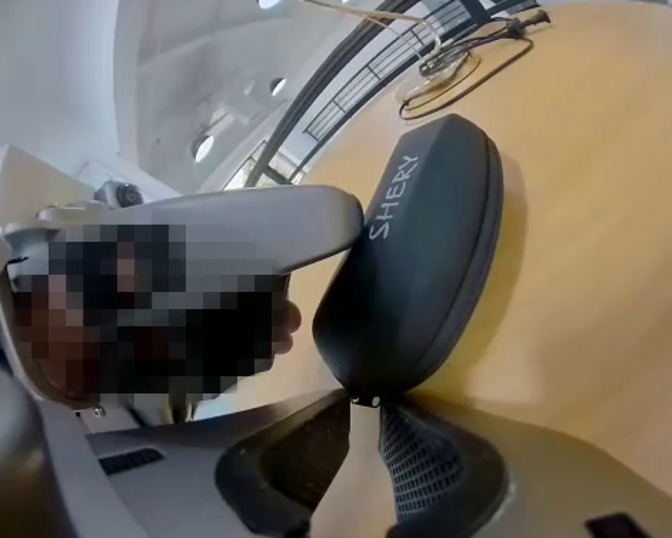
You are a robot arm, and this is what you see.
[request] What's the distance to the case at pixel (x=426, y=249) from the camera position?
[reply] I'd say 2.8 in.
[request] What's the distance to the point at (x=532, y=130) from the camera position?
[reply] I'd say 4.0 in.
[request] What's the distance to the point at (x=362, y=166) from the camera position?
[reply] I'd say 12.4 in.
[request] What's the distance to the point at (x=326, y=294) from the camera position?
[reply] I'd say 3.7 in.
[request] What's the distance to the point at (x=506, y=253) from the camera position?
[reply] I'd say 3.4 in.
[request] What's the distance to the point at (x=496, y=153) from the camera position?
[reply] I'd say 3.6 in.
